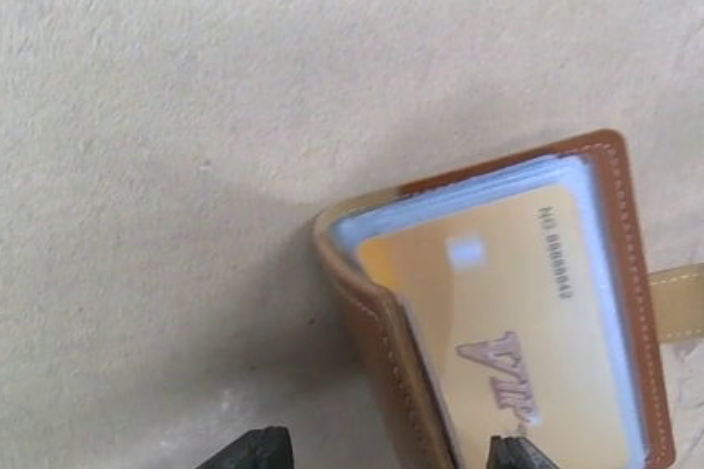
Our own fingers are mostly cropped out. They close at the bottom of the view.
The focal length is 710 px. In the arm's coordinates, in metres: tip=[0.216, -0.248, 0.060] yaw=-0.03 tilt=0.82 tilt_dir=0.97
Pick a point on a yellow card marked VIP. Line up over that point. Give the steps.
Yellow card marked VIP: pixel (524, 359)
Going straight down, the gripper lands at: (387, 448)
Error right in the picture ~ 0.043 m
Error up in the picture ~ 0.013 m
Picture right, in the arm's axes = (cos(yaw), sin(yaw)) = (cos(-0.03), sin(-0.03)) = (1.000, -0.030)
Picture up, in the arm's axes = (-sin(yaw), cos(yaw)) = (0.030, 1.000)
Move = error right * picture right + error up * picture up = 0.043 * (1.000, -0.030) + 0.013 * (0.030, 1.000) = (0.043, 0.012) m
New position = tip + move = (0.216, -0.248) + (0.043, 0.012) = (0.259, -0.236) m
Distance to move = sqrt(0.043**2 + 0.012**2) = 0.045 m
Lined up before the move (within 0.02 m)? 0.045 >= 0.02, so no
